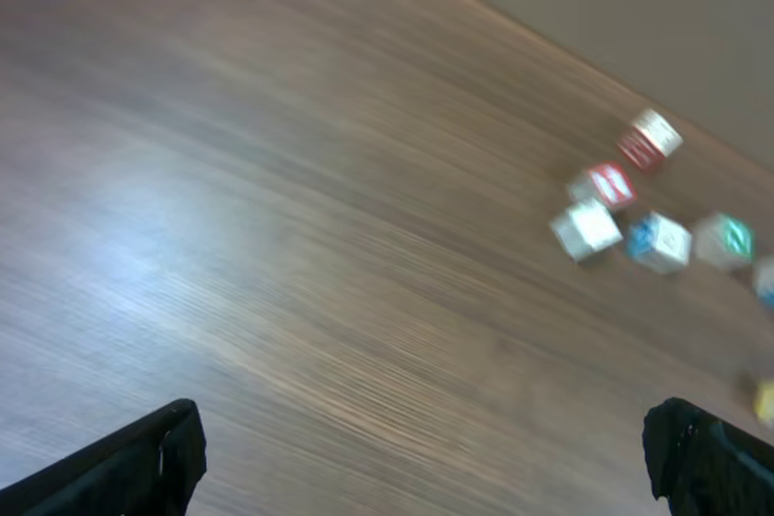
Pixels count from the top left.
Query: Horizontally speaking, is the red-faced cube located at column 650, row 142 right of the tool tip? (Y/N)
Result: Y.
Query: How much more must the gripper move forward for its fingers to be level with the red-faced cube located at column 650, row 142 in cm? Round it.
Result: ~32 cm.
